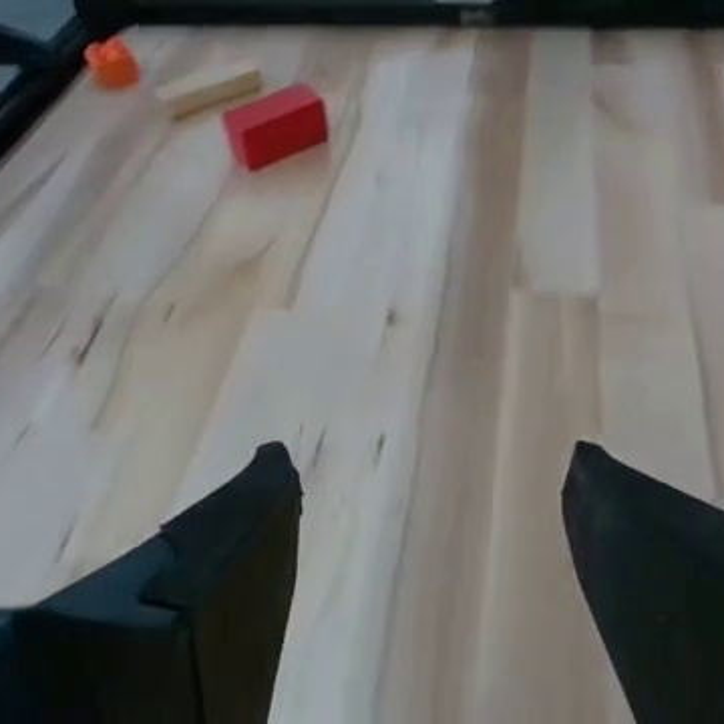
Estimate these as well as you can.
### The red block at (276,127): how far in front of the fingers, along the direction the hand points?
roughly 13 in

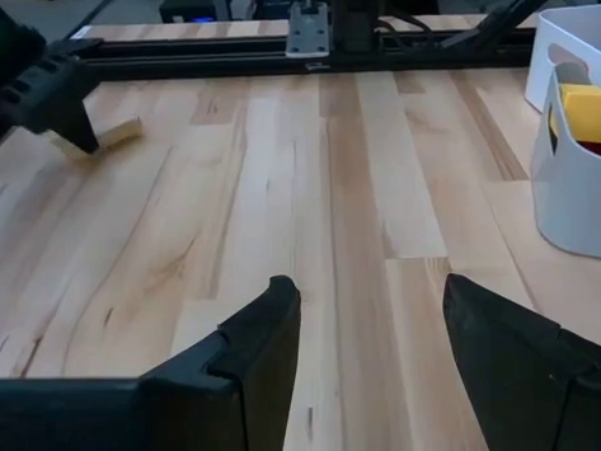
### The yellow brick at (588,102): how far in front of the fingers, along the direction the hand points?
roughly 7 in

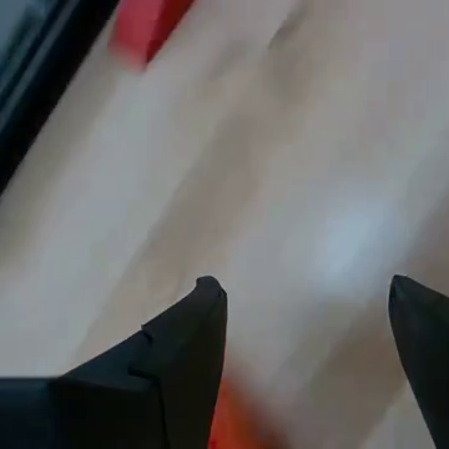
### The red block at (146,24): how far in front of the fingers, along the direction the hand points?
roughly 5 in

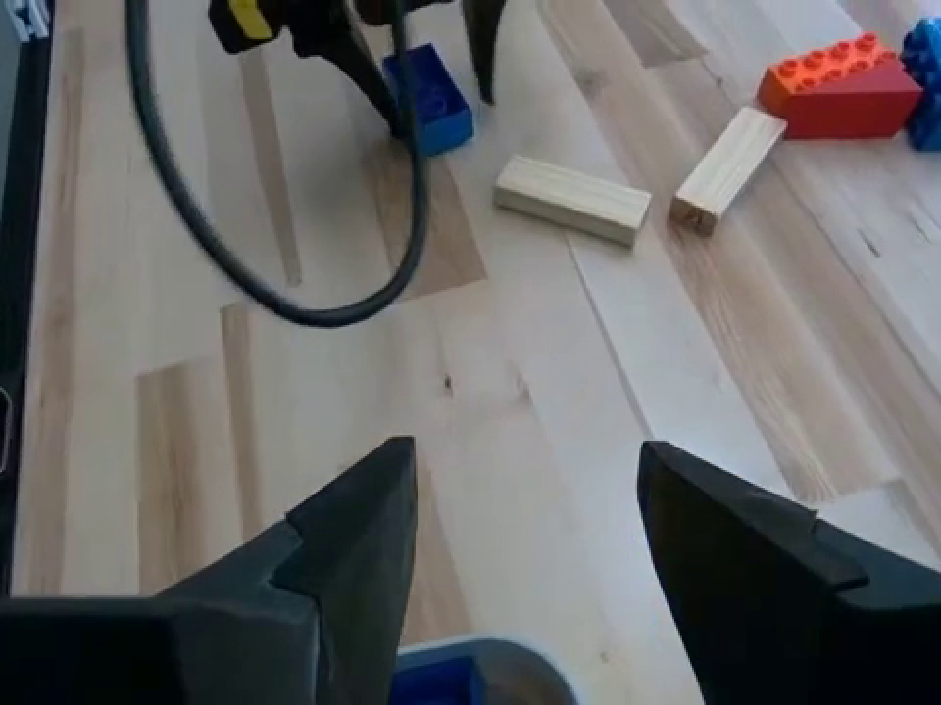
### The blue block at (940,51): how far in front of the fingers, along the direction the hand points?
roughly 10 in

